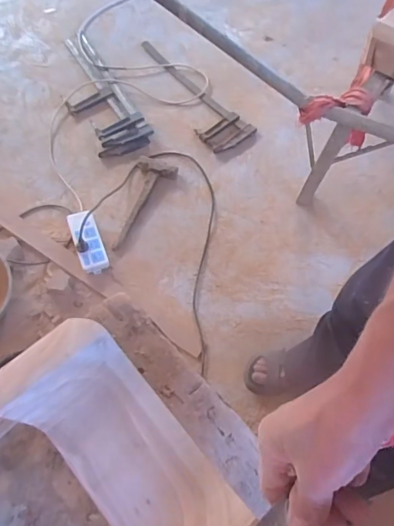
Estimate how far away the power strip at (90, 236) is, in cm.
127.6
